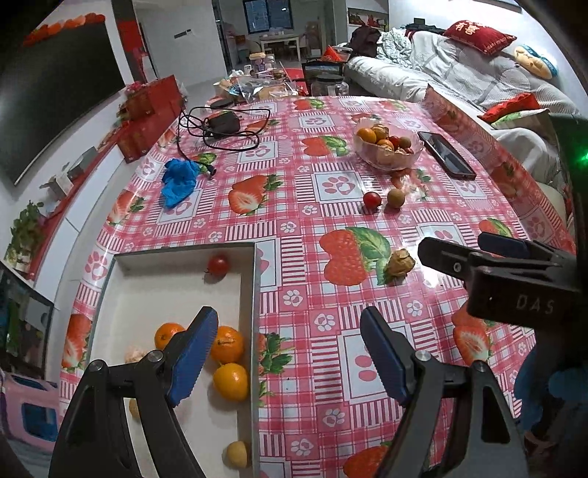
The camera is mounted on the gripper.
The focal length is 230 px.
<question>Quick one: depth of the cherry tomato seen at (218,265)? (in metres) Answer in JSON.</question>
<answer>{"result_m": 0.239}</answer>
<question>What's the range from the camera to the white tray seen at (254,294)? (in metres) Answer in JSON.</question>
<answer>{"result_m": 0.200}</answer>
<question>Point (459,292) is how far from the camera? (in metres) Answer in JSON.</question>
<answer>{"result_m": 0.204}</answer>
